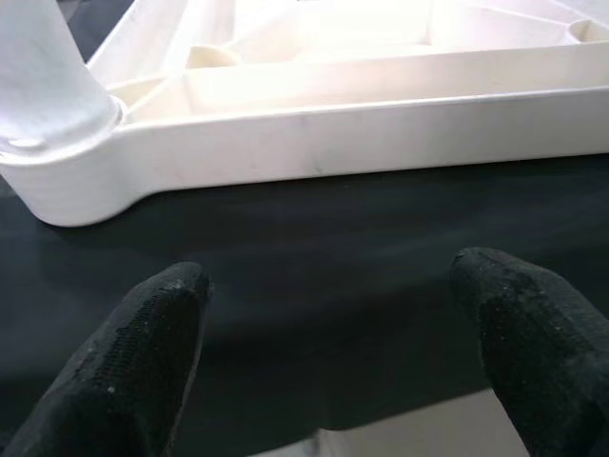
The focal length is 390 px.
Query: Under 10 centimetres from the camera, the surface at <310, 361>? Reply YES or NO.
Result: NO.
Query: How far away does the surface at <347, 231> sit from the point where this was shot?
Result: About 19 centimetres.
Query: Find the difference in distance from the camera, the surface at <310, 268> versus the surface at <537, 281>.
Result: About 11 centimetres.
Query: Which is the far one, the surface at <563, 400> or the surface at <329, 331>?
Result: The surface at <329, 331>.
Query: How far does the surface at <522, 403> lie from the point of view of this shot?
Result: About 7 centimetres.
